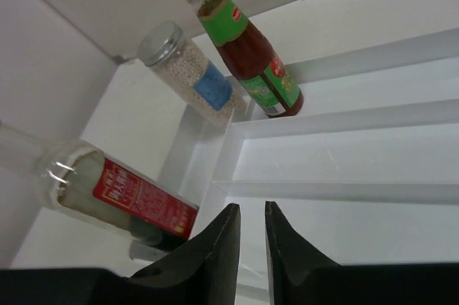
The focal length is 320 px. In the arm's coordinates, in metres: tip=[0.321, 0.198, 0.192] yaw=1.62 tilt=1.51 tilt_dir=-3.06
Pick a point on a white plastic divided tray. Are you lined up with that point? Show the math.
White plastic divided tray: at (374, 172)
Spot straight below the gripper: (362, 293)
Offset right in the picture ~ 0.033 m
Offset up in the picture ~ 0.107 m
Picture right, in the arm's axes = (cos(yaw), sin(yaw)) = (cos(1.62), sin(1.62)) = (-0.049, 0.999)
Picture up, in the arm's axes = (-sin(yaw), cos(yaw)) = (-0.999, -0.049)
Move = offset right * picture right + offset up * picture up = 0.033 * (-0.049, 0.999) + 0.107 * (-0.999, -0.049) = (-0.109, 0.028) m
New position = tip + move = (0.321, 0.198) + (-0.109, 0.028) = (0.212, 0.226) m
Distance to move = sqrt((-0.109)**2 + 0.028**2) = 0.113 m
Lined up (within 0.02 m)? 0.113 >= 0.02, so no
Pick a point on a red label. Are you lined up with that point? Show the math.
Red label: at (120, 188)
Spot straight below the gripper: (362, 293)
Offset right in the picture ~ -0.159 m
Offset up in the picture ~ 0.082 m
Picture right, in the arm's axes = (cos(yaw), sin(yaw)) = (cos(1.62), sin(1.62)) = (-0.049, 0.999)
Picture up, in the arm's axes = (-sin(yaw), cos(yaw)) = (-0.999, -0.049)
Move = offset right * picture right + offset up * picture up = -0.159 * (-0.049, 0.999) + 0.082 * (-0.999, -0.049) = (-0.074, -0.163) m
New position = tip + move = (0.321, 0.198) + (-0.074, -0.163) = (0.247, 0.035) m
Distance to move = sqrt((-0.074)**2 + (-0.163)**2) = 0.179 m
Lined up (within 0.02 m)? 0.179 >= 0.02, so no
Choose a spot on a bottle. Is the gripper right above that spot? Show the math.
Bottle: at (248, 54)
Spot straight below the gripper: (362, 293)
Offset right in the picture ~ -0.039 m
Offset up in the picture ~ 0.210 m
Picture right, in the arm's axes = (cos(yaw), sin(yaw)) = (cos(1.62), sin(1.62)) = (-0.049, 0.999)
Picture up, in the arm's axes = (-sin(yaw), cos(yaw)) = (-0.999, -0.049)
Move = offset right * picture right + offset up * picture up = -0.039 * (-0.049, 0.999) + 0.210 * (-0.999, -0.049) = (-0.208, -0.049) m
New position = tip + move = (0.321, 0.198) + (-0.208, -0.049) = (0.113, 0.149) m
Distance to move = sqrt((-0.208)**2 + (-0.049)**2) = 0.214 m
Lined up (within 0.02 m)? 0.214 >= 0.02, so no
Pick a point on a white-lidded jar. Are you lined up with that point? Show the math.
White-lidded jar: at (169, 53)
Spot straight below the gripper: (362, 293)
Offset right in the picture ~ -0.120 m
Offset up in the picture ~ 0.234 m
Picture right, in the arm's axes = (cos(yaw), sin(yaw)) = (cos(1.62), sin(1.62)) = (-0.049, 0.999)
Picture up, in the arm's axes = (-sin(yaw), cos(yaw)) = (-0.999, -0.049)
Move = offset right * picture right + offset up * picture up = -0.120 * (-0.049, 0.999) + 0.234 * (-0.999, -0.049) = (-0.228, -0.131) m
New position = tip + move = (0.321, 0.198) + (-0.228, -0.131) = (0.093, 0.067) m
Distance to move = sqrt((-0.228)**2 + (-0.131)**2) = 0.263 m
Lined up (within 0.02 m)? 0.263 >= 0.02, so no
